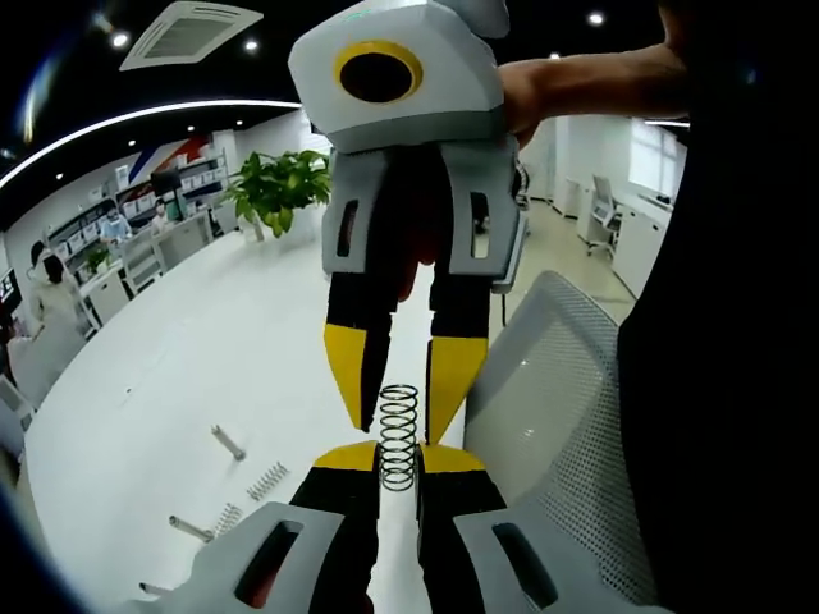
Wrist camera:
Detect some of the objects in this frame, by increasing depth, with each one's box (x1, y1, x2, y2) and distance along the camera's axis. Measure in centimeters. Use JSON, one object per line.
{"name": "gray mesh chair", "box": [465, 272, 656, 606], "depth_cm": 22.6}
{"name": "green potted plant", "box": [224, 150, 330, 240], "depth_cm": 63.5}
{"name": "office chair", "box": [587, 175, 621, 256], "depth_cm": 217.3}
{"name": "white cabinet", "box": [553, 178, 584, 217], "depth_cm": 357.0}

